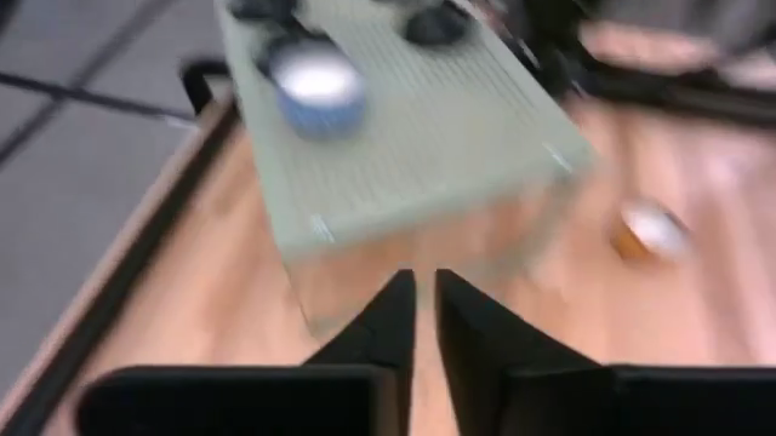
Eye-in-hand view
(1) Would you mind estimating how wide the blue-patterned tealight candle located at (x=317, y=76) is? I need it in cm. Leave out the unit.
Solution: 6.3
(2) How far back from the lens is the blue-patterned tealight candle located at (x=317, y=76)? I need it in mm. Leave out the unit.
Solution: 270
